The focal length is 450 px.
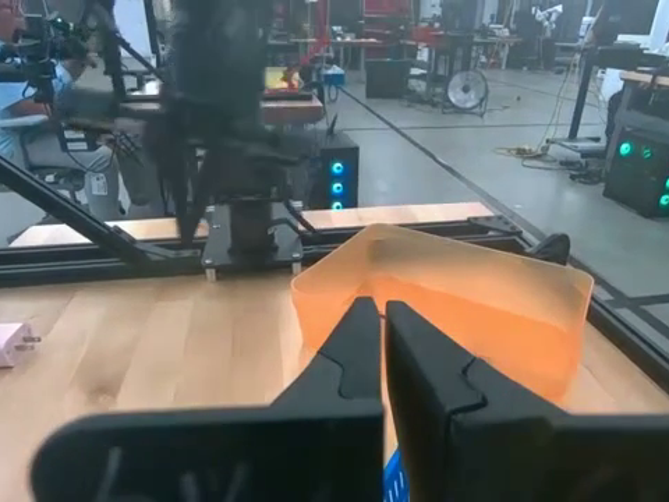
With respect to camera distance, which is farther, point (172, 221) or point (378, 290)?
point (172, 221)

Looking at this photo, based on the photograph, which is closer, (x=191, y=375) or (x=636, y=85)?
(x=191, y=375)

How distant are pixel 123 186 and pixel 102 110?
1.785m

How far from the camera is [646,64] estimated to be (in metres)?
3.276

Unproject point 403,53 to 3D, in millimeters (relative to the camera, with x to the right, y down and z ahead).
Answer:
(768, -2188, 5006)

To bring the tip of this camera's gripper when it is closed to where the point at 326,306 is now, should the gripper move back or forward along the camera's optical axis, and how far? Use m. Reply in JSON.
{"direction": "forward", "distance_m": 0.305}

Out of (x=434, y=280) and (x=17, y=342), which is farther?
(x=434, y=280)

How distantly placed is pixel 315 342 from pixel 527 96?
518.7cm

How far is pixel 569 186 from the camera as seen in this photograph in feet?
11.198

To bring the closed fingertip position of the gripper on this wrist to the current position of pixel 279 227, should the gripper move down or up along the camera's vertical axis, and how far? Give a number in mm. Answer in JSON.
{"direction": "up", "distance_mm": 51}

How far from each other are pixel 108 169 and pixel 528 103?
4.349 meters

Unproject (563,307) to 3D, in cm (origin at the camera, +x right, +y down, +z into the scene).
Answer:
(23.9, 5.9, 46.4)

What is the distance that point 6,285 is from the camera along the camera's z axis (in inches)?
21.79

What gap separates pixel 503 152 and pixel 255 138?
4260 mm

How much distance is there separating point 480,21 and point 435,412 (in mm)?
5518

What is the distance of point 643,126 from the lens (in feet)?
9.854

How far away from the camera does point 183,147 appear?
33.7cm

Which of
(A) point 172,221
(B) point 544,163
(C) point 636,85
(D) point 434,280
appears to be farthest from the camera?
(B) point 544,163

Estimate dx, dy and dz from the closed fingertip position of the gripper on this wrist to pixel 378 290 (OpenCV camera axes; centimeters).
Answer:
(3.8, 2.9, 43.9)

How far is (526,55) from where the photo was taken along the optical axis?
4.815 m

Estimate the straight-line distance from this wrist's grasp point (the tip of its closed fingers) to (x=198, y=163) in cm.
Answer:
27.7

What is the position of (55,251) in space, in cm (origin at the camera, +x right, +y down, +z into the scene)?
(-35.2, 0.1, 58.4)

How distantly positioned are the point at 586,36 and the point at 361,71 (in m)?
2.366

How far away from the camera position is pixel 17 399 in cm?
39.2

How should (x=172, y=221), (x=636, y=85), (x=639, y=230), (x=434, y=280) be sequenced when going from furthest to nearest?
(x=636, y=85) > (x=639, y=230) > (x=172, y=221) > (x=434, y=280)

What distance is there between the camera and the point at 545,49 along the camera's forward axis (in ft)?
15.589

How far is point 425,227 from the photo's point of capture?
0.682 m
